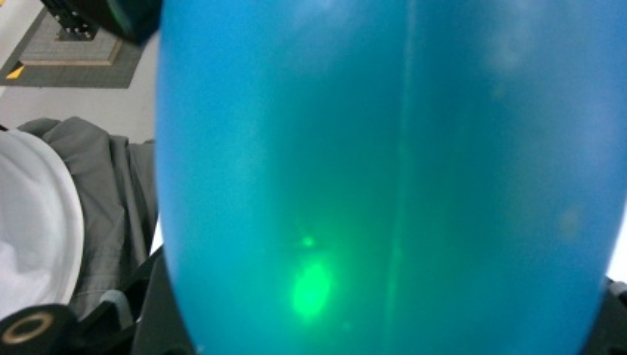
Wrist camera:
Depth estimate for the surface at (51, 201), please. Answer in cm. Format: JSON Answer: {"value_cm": 30.7}
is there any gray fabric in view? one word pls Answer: Yes
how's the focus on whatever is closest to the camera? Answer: It's soft and blurry, with little surface detail.
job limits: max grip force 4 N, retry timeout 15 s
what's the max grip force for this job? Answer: The max grip force is 4 N.
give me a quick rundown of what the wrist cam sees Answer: A big translucent blue object, possibly a bottle or container, fills most of the frame right up against the camera, with a green glow showing on it. To the left there's a round white item next to some crumpled gray fabric. Black hardware shows along the bottom edges, and there's a gray mat or board at the top left.
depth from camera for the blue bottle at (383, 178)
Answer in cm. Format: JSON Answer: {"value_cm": 5.0}
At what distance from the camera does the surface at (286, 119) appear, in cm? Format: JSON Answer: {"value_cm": 5.0}
